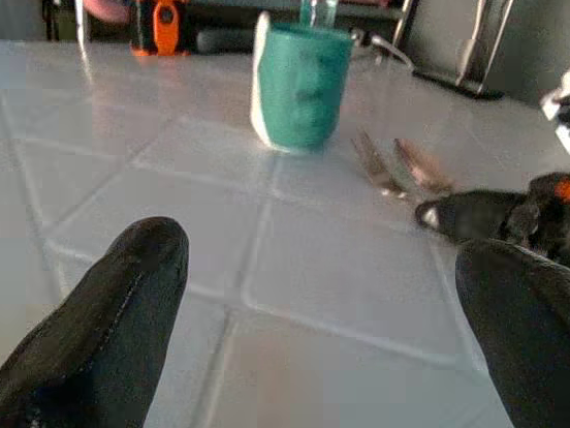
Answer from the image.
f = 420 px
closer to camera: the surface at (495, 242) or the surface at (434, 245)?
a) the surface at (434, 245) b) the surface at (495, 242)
b)
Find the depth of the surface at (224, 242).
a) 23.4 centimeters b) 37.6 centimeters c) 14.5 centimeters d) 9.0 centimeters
a)
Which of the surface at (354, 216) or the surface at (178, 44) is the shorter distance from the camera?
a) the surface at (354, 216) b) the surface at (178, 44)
a)
